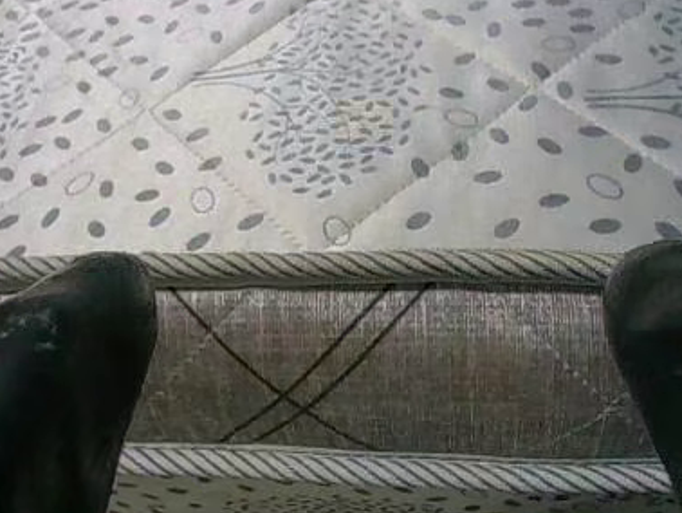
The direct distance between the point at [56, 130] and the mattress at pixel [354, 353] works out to 0.145 meters.
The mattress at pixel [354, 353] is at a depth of 0.219 meters.
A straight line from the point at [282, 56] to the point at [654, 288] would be 0.214 meters long.
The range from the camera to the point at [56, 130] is 0.274 meters.
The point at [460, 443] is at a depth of 0.234 meters.
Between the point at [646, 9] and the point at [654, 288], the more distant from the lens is the point at [646, 9].
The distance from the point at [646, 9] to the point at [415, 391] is 0.164 meters.
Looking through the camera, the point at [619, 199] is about 0.220 meters away.
